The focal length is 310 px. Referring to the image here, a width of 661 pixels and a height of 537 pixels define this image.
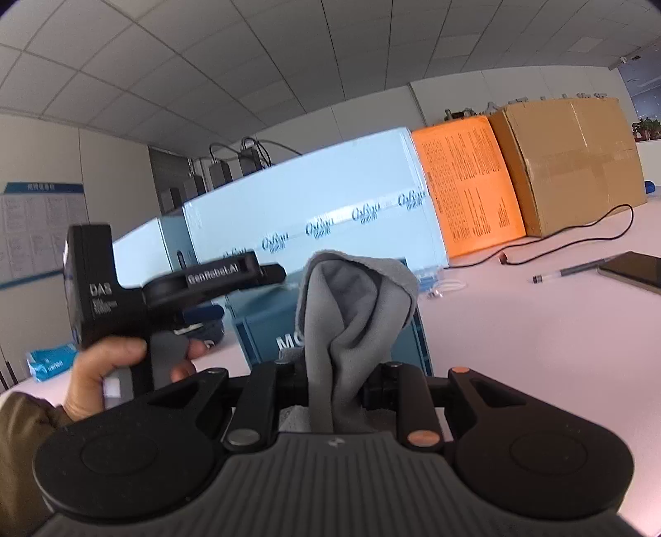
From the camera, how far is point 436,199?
633mm

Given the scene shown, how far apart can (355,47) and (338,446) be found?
3.527 m

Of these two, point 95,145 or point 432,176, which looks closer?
point 432,176

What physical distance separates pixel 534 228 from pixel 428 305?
0.367 meters

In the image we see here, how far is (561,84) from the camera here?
10.649 ft

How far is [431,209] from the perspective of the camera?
549mm

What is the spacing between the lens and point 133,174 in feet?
9.249

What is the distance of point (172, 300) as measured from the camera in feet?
0.618

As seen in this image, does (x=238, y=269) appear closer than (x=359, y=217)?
Yes

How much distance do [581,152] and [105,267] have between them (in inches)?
32.36

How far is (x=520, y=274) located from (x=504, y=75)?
16.236 feet

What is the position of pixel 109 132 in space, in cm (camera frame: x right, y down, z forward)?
(-243.2, -153.7, 239.5)

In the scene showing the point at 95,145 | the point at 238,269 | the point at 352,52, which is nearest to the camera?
the point at 238,269

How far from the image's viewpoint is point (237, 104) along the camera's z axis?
315.1cm

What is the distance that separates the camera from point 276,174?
56.2cm

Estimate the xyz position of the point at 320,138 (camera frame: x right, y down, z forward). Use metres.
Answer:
(-0.192, -1.967, 4.139)

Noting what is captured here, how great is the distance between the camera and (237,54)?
2.170m

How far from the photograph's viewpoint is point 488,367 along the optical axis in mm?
204

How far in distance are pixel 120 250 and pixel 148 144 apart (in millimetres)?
3477

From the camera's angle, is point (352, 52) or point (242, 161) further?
point (352, 52)

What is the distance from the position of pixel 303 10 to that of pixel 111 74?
5.437 feet

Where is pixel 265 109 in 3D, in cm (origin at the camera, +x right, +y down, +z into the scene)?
(-90.2, -215.7, 353.5)

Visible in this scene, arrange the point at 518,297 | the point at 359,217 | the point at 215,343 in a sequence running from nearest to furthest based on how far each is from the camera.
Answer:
the point at 518,297
the point at 215,343
the point at 359,217
